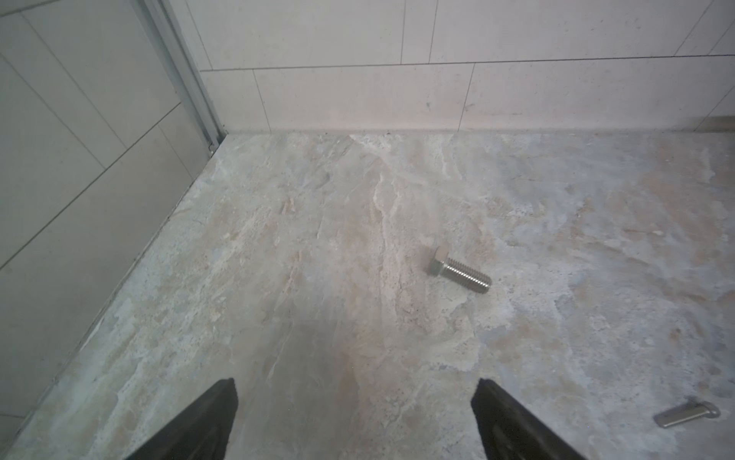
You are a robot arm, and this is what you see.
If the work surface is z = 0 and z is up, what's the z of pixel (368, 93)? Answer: 0.035m.
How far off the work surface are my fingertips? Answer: 0.087m.
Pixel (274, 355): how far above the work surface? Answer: 0.000m.
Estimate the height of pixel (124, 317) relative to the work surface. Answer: 0.000m.
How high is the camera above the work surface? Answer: 0.192m.
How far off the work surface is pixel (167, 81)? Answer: 0.069m.
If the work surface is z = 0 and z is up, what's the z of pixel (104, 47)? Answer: 0.119m.
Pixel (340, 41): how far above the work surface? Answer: 0.092m.
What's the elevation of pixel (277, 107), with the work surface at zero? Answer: 0.020m.
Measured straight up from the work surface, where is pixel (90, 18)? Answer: 0.140m.
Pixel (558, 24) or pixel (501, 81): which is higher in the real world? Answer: Pixel (558, 24).
